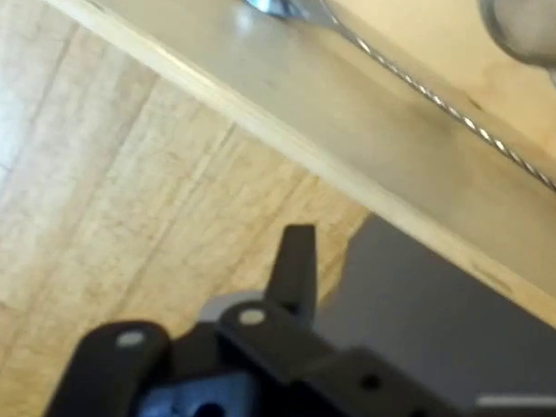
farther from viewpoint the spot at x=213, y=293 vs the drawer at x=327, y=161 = The spot at x=213, y=293.
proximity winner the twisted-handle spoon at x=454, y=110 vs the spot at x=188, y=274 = The twisted-handle spoon at x=454, y=110.
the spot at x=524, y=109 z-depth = 32.5 cm.
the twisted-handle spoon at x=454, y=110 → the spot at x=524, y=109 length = 3.5 cm.
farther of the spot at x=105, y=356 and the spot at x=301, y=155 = The spot at x=301, y=155.
